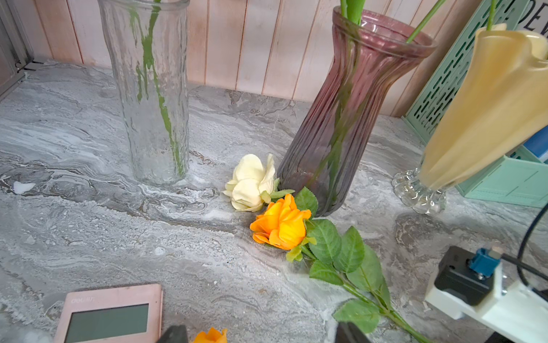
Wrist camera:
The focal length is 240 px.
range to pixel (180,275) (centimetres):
24.2
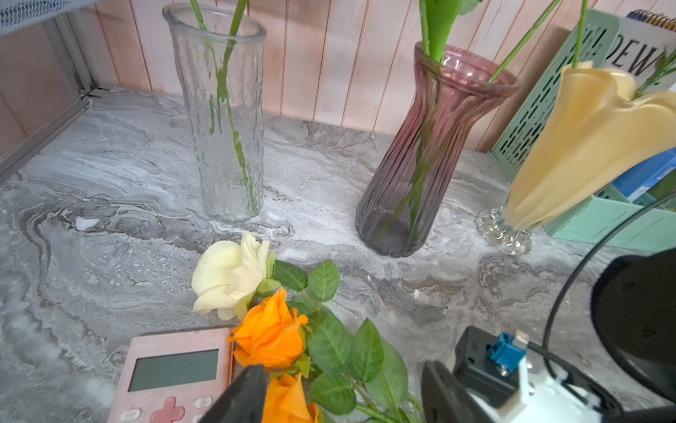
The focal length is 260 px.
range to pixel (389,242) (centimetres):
32.5
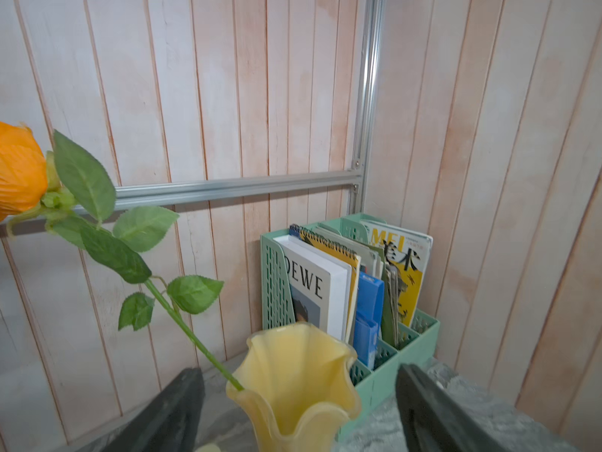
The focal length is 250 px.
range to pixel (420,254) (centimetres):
57.9
